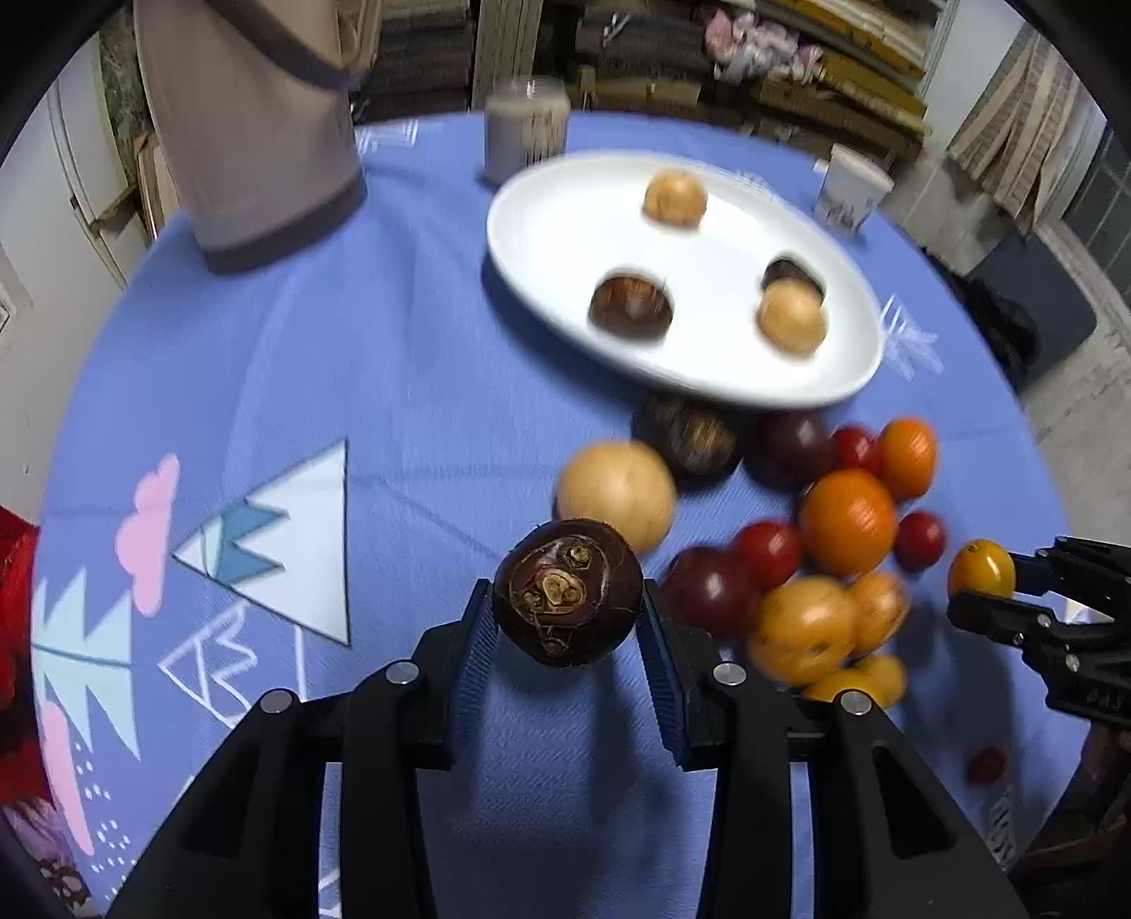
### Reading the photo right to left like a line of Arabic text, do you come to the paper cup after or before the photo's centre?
before

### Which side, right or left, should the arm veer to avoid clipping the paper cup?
left

